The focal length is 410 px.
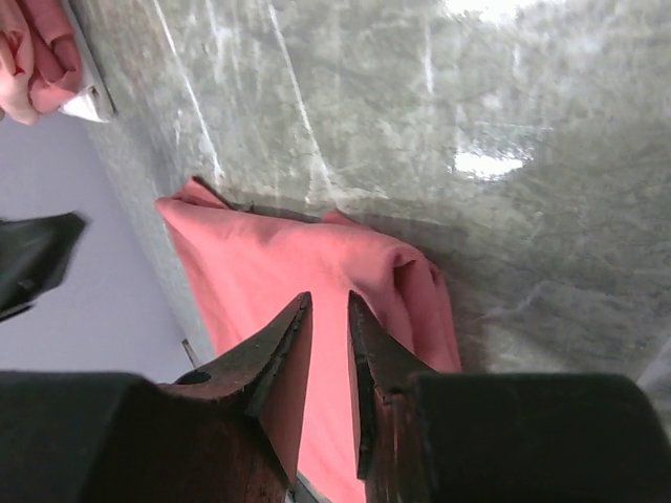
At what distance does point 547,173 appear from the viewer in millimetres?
96

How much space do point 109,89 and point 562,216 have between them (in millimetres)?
413

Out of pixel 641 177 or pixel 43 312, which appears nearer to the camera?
pixel 641 177

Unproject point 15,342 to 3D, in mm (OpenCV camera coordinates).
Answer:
(-530, 149, 655)

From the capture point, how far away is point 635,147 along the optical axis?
80 millimetres

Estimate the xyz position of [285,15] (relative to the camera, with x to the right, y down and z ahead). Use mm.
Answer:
(-20, -81, 141)

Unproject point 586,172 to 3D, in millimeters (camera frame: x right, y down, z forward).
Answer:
(53, -17, 89)

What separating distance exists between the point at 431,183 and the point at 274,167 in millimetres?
97

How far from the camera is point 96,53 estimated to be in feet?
1.16

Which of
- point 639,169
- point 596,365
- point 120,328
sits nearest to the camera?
point 639,169

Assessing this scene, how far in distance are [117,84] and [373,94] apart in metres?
0.31

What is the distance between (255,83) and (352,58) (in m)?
0.07

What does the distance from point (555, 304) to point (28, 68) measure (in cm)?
41.7

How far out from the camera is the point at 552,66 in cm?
8.4

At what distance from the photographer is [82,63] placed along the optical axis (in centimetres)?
35.6

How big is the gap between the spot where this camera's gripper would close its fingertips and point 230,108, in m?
0.12

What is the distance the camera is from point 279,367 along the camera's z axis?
80 millimetres

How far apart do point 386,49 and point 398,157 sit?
3.2 cm

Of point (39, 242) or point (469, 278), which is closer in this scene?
point (469, 278)

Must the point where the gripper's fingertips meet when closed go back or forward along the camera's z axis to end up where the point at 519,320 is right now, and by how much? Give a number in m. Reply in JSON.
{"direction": "back", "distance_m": 0.026}

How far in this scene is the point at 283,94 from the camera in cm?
16.4

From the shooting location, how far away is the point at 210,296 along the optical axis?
316 mm

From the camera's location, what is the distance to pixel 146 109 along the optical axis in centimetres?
31.9

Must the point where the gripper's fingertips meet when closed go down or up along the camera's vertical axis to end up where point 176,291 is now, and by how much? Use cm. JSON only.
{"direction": "down", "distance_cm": 4.5}

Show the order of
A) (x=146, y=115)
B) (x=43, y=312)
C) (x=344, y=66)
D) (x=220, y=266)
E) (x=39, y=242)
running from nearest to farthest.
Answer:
(x=344, y=66), (x=220, y=266), (x=39, y=242), (x=146, y=115), (x=43, y=312)

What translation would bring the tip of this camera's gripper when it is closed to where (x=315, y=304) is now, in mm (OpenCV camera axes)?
(-7, 5, 28)

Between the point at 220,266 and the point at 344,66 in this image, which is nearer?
the point at 344,66
